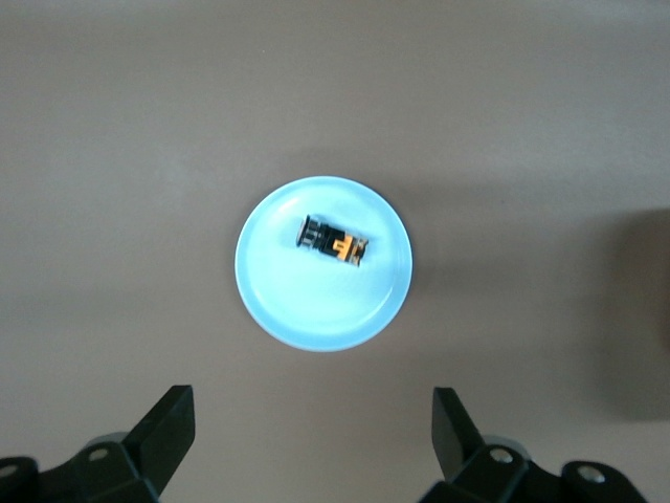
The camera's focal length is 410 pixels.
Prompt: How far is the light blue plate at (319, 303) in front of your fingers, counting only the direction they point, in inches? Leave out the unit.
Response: 11.0

